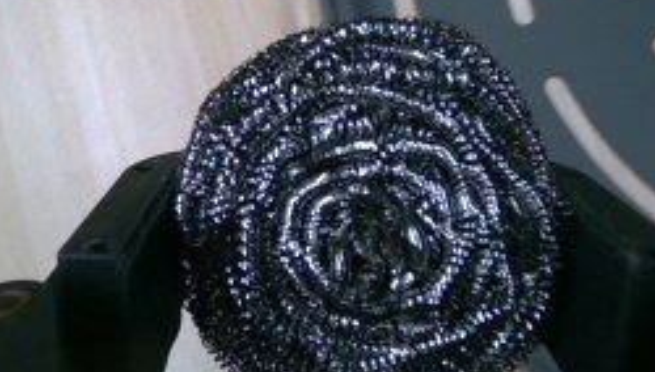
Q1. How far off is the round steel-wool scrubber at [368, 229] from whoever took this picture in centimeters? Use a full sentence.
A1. In camera coordinates, the round steel-wool scrubber at [368, 229] has a depth of 6.4 centimeters.

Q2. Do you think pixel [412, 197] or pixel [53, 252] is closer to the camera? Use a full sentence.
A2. Of pixel [412, 197] and pixel [53, 252], the shallower in depth is pixel [412, 197].

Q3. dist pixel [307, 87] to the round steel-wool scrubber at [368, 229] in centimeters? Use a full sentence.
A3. The distance from pixel [307, 87] to the round steel-wool scrubber at [368, 229] is 1.7 centimeters.

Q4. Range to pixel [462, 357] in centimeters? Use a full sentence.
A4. From where the picture was taken, pixel [462, 357] is about 6.8 centimeters away.

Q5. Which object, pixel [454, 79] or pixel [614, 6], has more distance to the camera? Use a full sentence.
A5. Ranking pixel [454, 79] and pixel [614, 6] by depth, the farther comes out as pixel [614, 6].

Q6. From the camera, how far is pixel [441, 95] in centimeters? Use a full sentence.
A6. Measured from the camera, pixel [441, 95] is 6.5 centimeters away.

